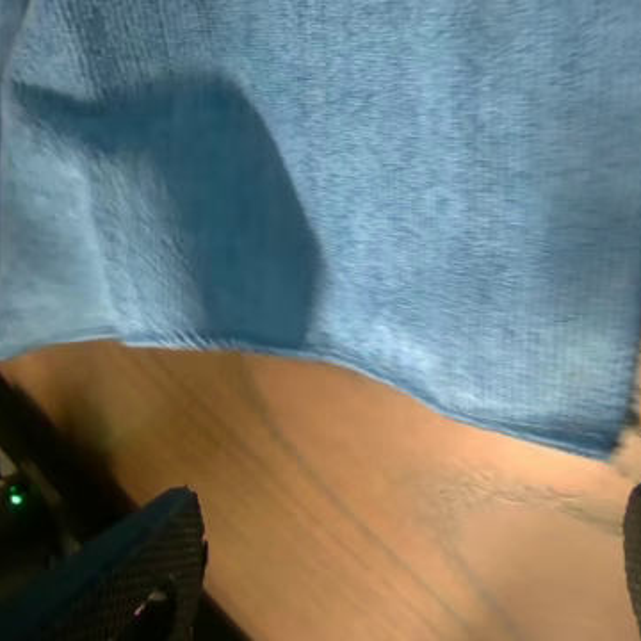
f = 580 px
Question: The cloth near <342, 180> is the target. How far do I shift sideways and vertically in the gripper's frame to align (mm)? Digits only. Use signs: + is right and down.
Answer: -17, -40

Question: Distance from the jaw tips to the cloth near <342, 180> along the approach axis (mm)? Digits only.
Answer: 84

